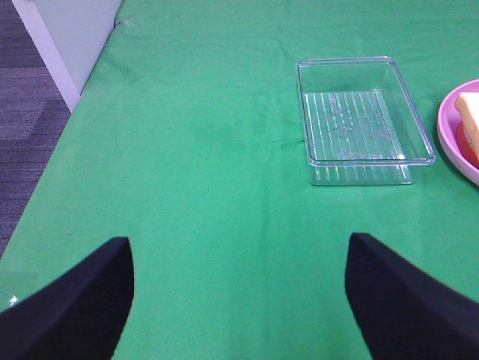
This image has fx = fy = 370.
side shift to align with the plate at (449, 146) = Right 24.9 centimeters.
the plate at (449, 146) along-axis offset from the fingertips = 30.5 centimeters.
